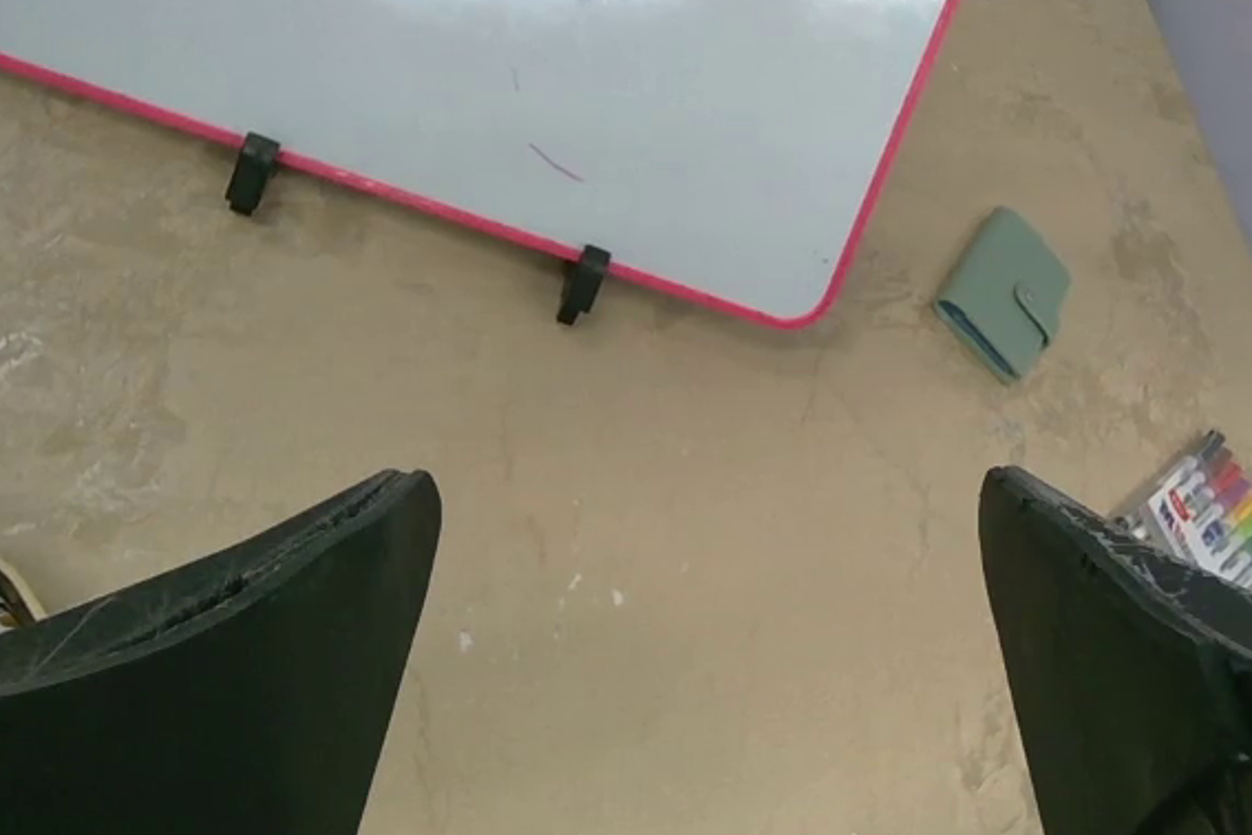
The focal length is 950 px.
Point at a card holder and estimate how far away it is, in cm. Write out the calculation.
Position in the image: (1010, 281)
Edge pixels: (965, 252), (1053, 340)
Apparent size = sqrt((1053 - 965)^2 + (340 - 252)^2) = 124 px
Actual size: about 8.2 cm
Depth = focal length * actual size / apparent size = 950 * 8.2 / 124 = 62.8 cm
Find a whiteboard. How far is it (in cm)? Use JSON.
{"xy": [561, 9], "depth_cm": 41.7}
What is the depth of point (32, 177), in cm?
38.1
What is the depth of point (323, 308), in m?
0.42
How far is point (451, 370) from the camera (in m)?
0.44
